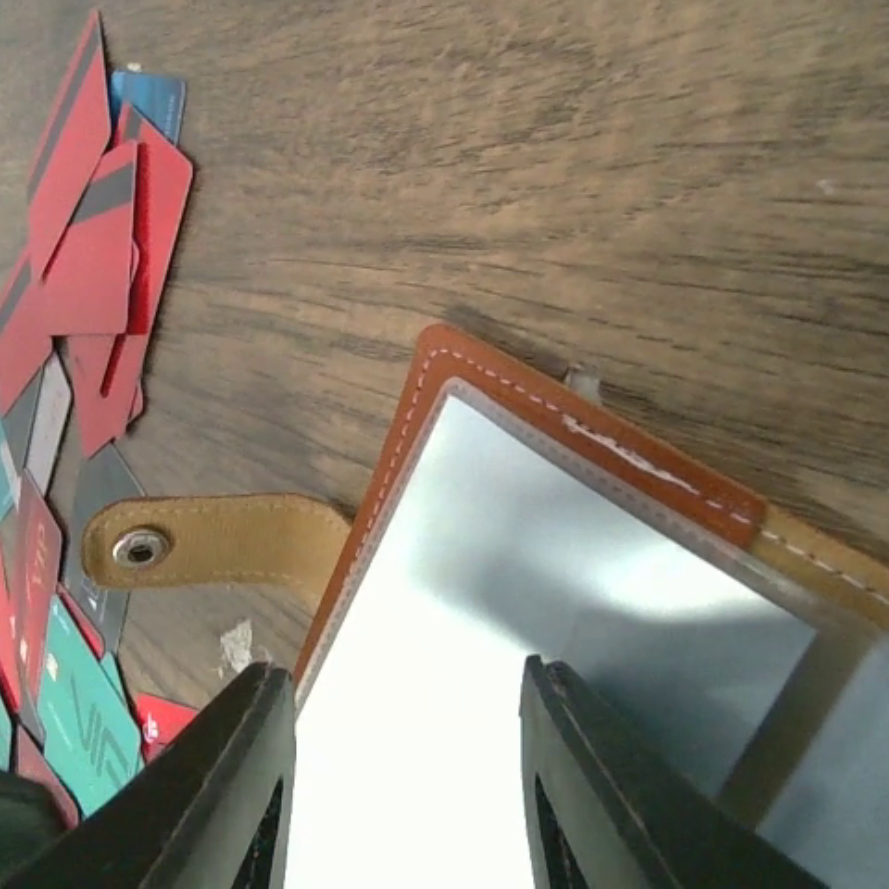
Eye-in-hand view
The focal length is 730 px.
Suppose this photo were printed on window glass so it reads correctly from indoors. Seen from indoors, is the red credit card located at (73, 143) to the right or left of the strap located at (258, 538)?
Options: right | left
left

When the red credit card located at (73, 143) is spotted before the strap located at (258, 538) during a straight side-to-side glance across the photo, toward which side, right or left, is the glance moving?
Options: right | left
right

